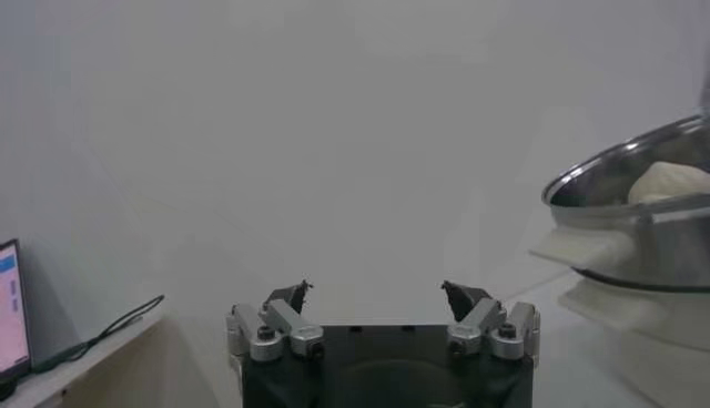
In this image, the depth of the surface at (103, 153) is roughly 70.3cm.
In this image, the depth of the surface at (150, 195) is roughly 70.8cm.
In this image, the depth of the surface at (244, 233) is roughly 70.5cm.
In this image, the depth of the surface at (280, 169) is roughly 68.1cm.
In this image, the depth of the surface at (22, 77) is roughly 69.3cm.
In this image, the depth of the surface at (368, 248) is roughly 69.4cm.
